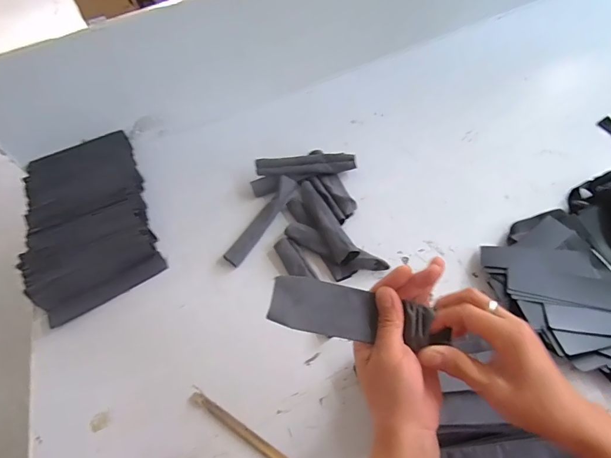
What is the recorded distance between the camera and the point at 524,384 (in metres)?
0.285

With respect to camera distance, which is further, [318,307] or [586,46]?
[586,46]

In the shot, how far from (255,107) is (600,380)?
844 mm

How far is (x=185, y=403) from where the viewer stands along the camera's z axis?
560 mm

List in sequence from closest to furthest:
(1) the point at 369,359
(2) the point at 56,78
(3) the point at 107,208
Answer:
(1) the point at 369,359 < (3) the point at 107,208 < (2) the point at 56,78

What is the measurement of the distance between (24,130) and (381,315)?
83.9cm

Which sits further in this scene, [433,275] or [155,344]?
[155,344]

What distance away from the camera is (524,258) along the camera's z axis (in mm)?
584

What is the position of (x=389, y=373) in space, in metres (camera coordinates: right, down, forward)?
(0.067, 0.114, 0.310)

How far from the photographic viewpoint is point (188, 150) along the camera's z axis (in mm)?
907

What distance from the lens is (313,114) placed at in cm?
91.0

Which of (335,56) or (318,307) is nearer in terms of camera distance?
(318,307)

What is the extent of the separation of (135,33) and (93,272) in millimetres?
493

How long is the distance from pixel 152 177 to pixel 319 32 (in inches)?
19.31

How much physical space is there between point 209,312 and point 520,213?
0.543 m

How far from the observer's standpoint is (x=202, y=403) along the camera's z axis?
0.555 m

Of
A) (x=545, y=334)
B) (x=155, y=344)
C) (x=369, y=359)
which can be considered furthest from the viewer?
(x=155, y=344)

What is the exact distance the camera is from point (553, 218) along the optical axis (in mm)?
610

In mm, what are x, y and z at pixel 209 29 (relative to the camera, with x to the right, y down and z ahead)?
(-206, -436, 899)

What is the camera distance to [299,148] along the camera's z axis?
2.837 ft

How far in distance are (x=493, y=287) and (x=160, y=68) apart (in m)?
0.799

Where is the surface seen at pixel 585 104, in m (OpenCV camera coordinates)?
(0.588, -0.261, 0.784)

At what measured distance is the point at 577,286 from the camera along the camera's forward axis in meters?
0.534
